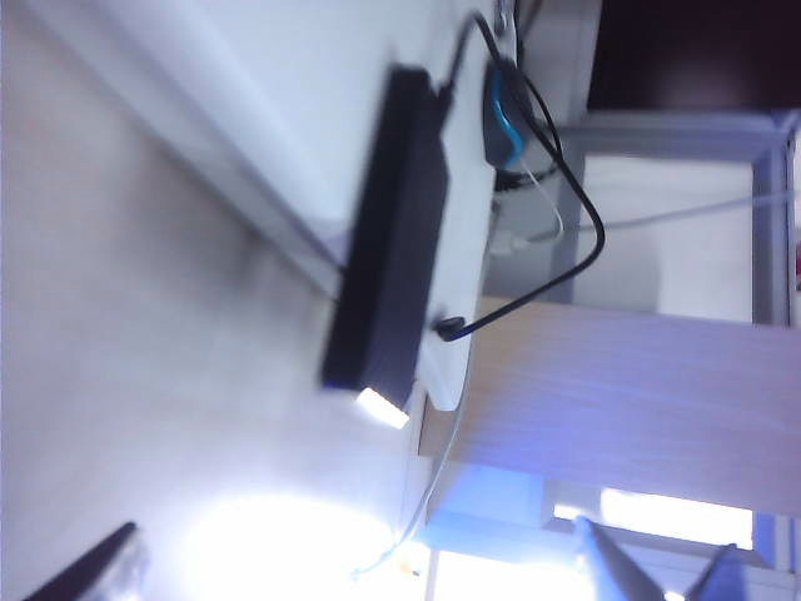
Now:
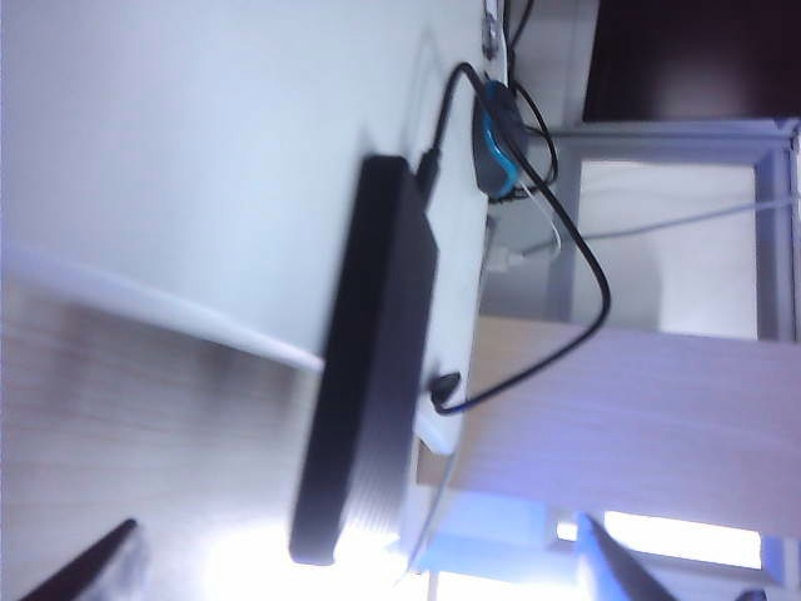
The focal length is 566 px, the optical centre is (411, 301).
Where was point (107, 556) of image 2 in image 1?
on the gripper
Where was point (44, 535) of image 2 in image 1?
[292, 287]
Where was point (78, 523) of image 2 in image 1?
[300, 294]
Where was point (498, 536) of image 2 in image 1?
[498, 517]
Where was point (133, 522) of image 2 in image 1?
on the gripper
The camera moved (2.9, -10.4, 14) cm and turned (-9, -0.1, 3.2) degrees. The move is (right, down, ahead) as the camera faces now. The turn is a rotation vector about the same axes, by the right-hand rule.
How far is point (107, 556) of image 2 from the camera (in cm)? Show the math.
Same point in image 1: it moves with the camera, so can't triangulate
Depth by eye ≈ 8.3 cm
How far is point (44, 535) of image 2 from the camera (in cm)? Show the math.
Same point in image 1: (292, 287)
Lens distortion: small
Corrected for the turn = (292, 287) rotated by (9, 0.1, -3.2) degrees = (288, 204)
Parallax in y = 204 − 535 = -331 px
Pixels from centre = 204 − 301 = -97 px
Depth = (focal length × move down − pixels from centre × move ahead) / parallax = (566 × (-10.4) − (-97) × 14) / (-331) = (-5886.4 − (-1358)) / (-331) = -4528.4 / (-331) = 13.7 cm
